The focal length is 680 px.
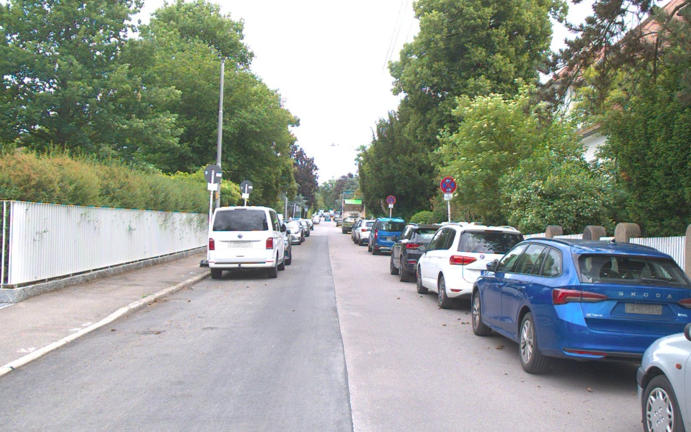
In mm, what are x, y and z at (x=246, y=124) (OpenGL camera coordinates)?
(-5200, 4589, -36128)

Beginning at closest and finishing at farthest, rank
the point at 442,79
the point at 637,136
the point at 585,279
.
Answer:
1. the point at 585,279
2. the point at 637,136
3. the point at 442,79

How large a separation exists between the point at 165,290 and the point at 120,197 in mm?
4569

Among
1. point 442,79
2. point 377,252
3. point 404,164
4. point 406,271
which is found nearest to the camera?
point 406,271

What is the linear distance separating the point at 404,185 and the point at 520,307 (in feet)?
163

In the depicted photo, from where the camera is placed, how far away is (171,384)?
22.1ft

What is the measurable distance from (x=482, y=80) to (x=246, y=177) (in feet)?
48.6

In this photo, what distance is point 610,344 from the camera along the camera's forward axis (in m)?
6.65

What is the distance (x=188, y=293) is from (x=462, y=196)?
1191 centimetres

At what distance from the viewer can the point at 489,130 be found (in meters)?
23.3

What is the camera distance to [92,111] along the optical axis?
80.3 ft

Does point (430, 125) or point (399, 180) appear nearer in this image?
point (430, 125)

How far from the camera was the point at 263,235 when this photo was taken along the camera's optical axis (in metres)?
18.8

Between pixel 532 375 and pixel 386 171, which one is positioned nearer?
pixel 532 375

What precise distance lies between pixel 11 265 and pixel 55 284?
1.04 m

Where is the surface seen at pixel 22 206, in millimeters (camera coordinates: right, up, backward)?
(-5772, 168, -12283)

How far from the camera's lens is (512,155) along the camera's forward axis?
2311 centimetres

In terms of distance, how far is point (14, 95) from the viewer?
27.4 metres

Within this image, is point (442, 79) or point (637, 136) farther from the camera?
point (442, 79)

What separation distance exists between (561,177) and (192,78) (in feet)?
69.5

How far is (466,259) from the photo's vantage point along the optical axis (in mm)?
12944

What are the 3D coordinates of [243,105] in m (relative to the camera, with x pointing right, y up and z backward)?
(-5.74, 5.92, -38.58)

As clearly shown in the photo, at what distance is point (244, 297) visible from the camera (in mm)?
14397
